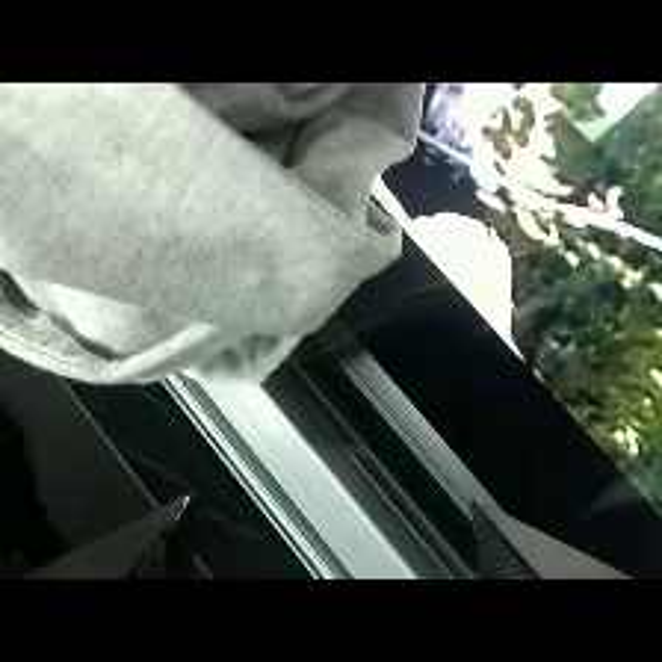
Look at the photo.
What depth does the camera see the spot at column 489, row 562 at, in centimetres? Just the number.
17.9
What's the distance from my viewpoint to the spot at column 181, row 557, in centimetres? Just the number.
18.1
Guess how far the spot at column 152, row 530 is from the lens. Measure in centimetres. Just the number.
16.3
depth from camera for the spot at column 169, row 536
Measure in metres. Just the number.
0.169
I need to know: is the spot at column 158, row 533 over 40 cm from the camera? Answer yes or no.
No
